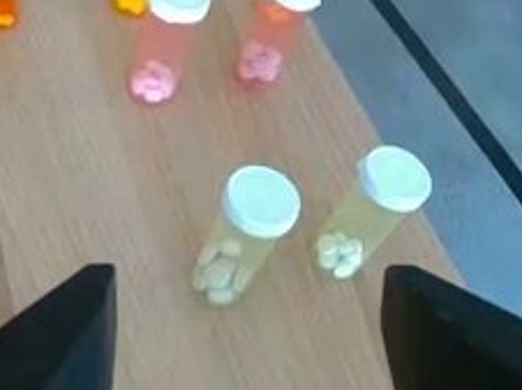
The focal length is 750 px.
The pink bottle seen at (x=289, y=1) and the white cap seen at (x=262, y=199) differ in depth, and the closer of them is the white cap.
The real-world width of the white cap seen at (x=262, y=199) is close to 3 cm.
